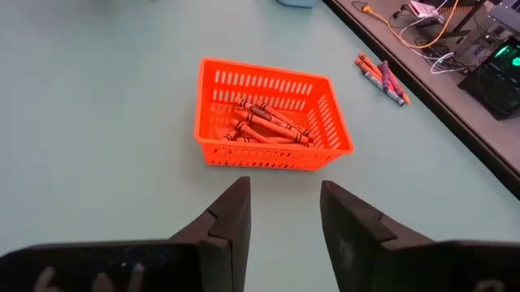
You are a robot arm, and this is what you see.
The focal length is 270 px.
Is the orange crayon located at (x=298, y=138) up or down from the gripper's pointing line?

down

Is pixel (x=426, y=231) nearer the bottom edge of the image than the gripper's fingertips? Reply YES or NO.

YES

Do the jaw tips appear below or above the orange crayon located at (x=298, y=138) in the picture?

below

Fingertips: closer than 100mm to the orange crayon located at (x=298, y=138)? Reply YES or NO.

NO

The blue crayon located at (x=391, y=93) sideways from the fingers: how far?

right 191mm

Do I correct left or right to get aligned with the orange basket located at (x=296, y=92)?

right

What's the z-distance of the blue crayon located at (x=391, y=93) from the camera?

415mm

